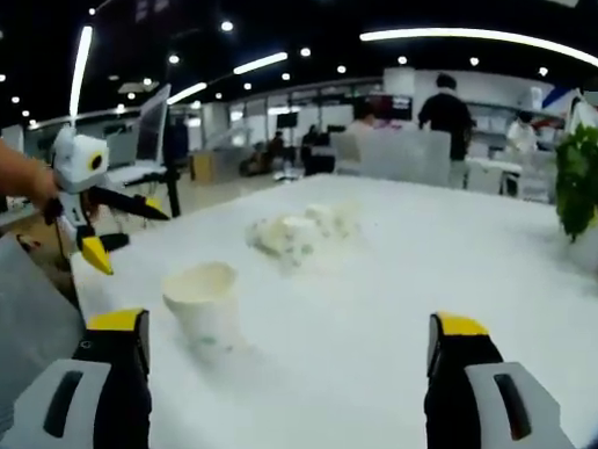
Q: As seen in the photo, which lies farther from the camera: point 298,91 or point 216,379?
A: Looks like point 298,91.
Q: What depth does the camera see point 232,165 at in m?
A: Depth: 5.47 meters.
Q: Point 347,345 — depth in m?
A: Roughly 0.24 meters.
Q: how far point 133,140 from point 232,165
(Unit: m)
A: approx 2.72 meters
